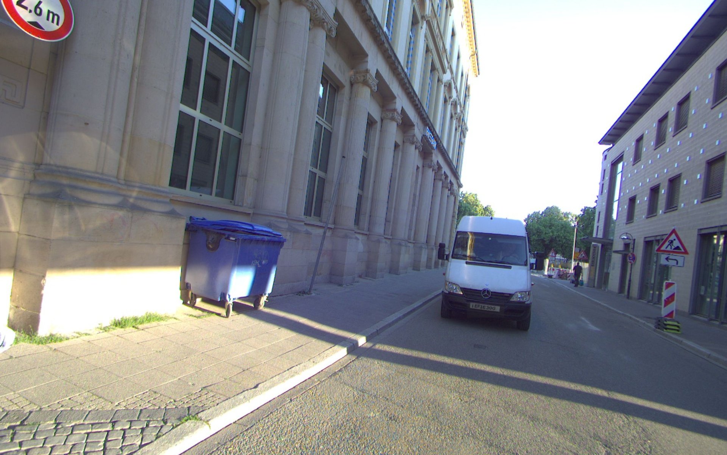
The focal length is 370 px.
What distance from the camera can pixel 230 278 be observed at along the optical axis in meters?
5.36

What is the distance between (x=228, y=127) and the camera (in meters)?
6.89

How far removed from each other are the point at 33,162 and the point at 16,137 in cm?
27

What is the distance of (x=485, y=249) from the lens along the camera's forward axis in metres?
9.69

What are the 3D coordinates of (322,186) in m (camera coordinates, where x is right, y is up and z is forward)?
(-1.21, 1.41, 10.71)

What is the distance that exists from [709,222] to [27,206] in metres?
19.3

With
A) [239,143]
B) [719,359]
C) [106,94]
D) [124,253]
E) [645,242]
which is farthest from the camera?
[645,242]

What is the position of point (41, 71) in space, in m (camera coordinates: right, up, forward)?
(-3.37, 1.66, 3.89)

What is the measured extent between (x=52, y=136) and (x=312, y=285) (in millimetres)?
5370

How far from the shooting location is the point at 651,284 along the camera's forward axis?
18.9m

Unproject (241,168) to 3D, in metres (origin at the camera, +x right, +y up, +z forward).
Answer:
(-2.37, 1.28, 7.18)

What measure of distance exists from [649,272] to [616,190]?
10.9 meters

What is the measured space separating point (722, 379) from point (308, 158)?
27.9 feet

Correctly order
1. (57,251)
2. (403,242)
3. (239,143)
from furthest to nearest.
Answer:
(403,242), (239,143), (57,251)

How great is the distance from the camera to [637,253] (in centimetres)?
2117

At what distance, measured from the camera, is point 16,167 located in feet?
12.3

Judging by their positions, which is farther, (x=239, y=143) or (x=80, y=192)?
(x=239, y=143)

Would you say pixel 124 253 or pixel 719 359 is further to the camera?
pixel 719 359

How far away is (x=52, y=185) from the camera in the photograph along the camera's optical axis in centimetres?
377

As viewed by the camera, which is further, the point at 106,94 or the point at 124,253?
the point at 124,253

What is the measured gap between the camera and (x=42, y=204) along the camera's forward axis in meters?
3.69

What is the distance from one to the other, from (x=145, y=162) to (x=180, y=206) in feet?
3.71

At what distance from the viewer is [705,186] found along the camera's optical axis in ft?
48.1
